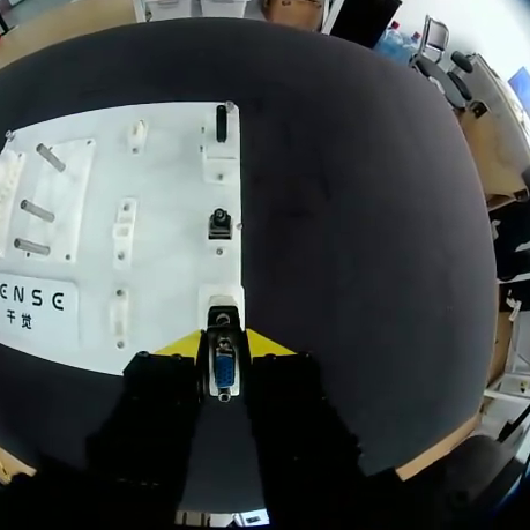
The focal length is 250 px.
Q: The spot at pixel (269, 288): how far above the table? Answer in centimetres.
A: 0.0
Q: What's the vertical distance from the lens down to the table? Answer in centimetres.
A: 19.4
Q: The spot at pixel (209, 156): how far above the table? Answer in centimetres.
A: 2.6
